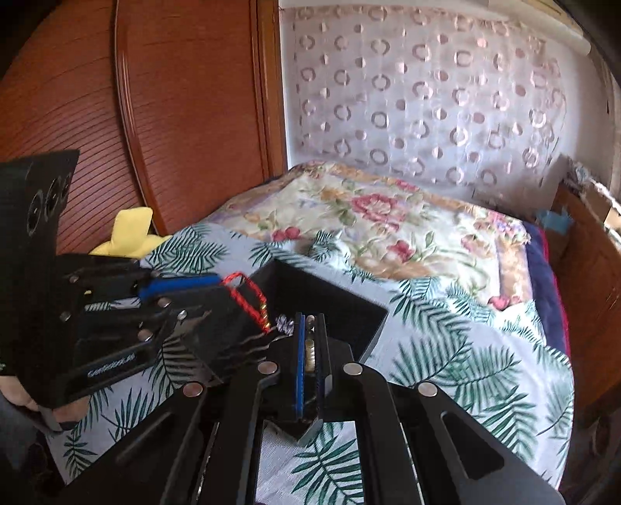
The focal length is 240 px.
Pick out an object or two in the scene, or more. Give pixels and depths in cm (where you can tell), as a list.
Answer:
- box (373, 330): 17.7 cm
- wooden headboard (175, 117): 68.5 cm
- red cord (248, 299)

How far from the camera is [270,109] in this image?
1124 mm

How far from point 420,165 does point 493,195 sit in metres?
0.65

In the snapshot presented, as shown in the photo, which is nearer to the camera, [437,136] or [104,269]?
[104,269]

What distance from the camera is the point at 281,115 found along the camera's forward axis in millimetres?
1900

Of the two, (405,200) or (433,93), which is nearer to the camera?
(405,200)

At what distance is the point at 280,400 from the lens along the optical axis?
0.07 m

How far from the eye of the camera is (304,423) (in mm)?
124

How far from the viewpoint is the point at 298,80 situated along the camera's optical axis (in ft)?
5.47

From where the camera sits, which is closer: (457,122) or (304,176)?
(304,176)

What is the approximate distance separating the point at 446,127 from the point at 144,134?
1851 millimetres

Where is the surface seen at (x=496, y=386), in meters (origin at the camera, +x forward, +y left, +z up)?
(0.163, -0.192, -0.127)

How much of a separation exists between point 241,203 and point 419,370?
3.031ft

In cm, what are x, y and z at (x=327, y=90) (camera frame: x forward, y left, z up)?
(162.5, -15.1, 143.8)

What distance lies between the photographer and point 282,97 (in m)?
1.81

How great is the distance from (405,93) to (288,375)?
195.8 cm

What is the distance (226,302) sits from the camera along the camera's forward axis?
15.3 cm

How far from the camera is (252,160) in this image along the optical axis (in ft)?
3.81
